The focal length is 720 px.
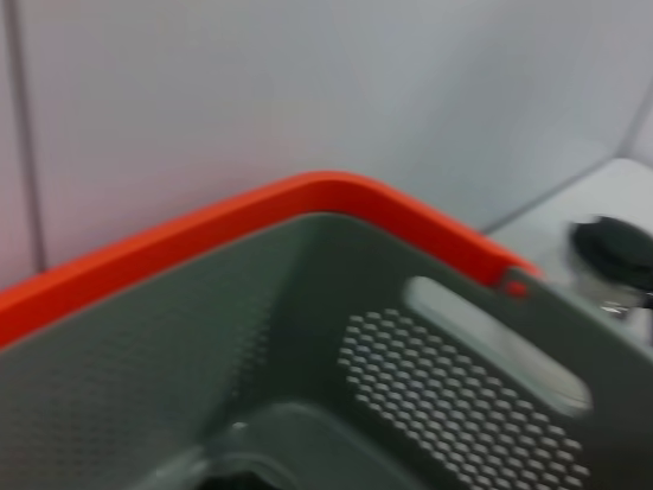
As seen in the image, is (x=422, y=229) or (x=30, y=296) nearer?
(x=30, y=296)

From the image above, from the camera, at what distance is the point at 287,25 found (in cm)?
38.1

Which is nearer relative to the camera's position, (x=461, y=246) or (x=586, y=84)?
(x=461, y=246)

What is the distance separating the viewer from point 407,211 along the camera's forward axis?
0.40 meters

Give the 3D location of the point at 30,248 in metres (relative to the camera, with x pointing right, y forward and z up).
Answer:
(-0.138, 0.333, -0.002)

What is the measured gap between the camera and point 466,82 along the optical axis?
1.822 feet

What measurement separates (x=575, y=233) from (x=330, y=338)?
222 mm

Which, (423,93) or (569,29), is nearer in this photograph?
(423,93)

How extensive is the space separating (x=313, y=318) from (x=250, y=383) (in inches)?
2.50

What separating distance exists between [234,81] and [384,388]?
0.722 feet

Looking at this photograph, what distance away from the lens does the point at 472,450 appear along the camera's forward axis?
17.50 inches

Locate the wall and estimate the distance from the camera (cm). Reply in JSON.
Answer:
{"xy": [286, 65], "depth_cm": 39.6}

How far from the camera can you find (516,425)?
41.5 centimetres

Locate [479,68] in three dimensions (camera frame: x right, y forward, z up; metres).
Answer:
(0.117, 0.558, 0.135)

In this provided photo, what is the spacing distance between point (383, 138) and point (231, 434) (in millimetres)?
229

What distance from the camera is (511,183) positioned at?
720 millimetres

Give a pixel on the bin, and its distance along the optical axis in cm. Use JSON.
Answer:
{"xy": [286, 341], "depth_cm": 47.3}

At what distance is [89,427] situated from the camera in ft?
1.25

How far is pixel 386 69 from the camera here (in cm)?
47.0
